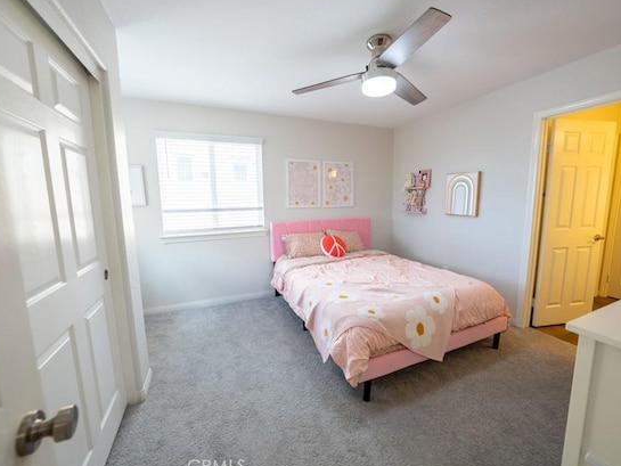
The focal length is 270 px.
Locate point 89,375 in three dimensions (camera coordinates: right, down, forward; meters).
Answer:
(-1.05, 0.67, 1.29)

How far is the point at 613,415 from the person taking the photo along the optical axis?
0.89 meters

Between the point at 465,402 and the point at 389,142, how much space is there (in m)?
3.52

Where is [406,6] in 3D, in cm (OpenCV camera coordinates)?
(56, -132, 155)

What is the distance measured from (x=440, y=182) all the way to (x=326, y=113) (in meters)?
1.72

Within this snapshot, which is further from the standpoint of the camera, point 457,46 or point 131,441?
point 457,46

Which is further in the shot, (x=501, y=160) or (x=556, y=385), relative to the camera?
(x=501, y=160)

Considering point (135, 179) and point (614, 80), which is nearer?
point (614, 80)

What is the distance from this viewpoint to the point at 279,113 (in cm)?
341

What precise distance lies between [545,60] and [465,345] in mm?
2418

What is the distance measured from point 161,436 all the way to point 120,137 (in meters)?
1.80

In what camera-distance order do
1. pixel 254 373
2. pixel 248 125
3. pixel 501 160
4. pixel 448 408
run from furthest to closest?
pixel 248 125 > pixel 501 160 > pixel 254 373 > pixel 448 408

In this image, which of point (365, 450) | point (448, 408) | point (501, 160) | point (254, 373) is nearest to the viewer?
point (365, 450)

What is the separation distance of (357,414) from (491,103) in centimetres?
317

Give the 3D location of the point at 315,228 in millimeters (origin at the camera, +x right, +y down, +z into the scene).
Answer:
(66, -66, 3763)

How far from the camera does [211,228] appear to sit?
3.37 meters

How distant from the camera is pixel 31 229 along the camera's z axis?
0.93 metres

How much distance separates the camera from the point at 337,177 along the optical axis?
3902 millimetres

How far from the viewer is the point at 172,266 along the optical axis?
3200 millimetres

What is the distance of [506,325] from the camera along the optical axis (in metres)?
2.31

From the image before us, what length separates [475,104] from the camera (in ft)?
9.70

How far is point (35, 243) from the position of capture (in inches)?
37.5

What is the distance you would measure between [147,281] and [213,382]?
1696 mm
